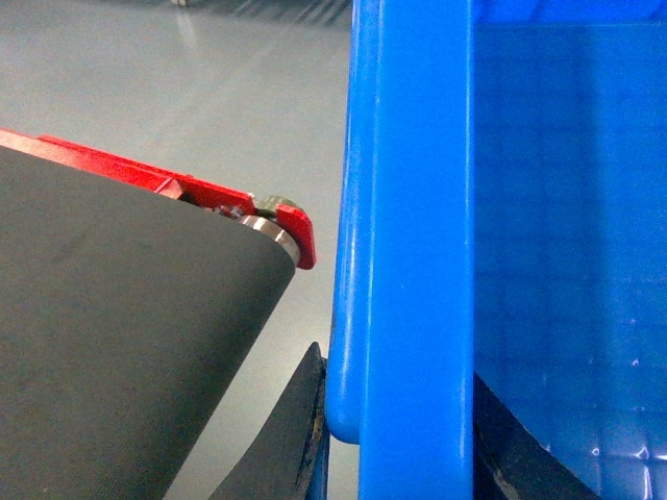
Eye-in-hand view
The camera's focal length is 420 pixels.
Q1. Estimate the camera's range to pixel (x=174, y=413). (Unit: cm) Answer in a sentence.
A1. I'd estimate 33.2 centimetres.

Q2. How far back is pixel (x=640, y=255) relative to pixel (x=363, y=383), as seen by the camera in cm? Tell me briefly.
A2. Close to 14.9 centimetres.

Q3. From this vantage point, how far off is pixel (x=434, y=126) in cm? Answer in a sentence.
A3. Pixel (x=434, y=126) sits about 6.9 centimetres away.

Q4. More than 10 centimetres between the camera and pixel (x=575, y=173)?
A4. Yes.

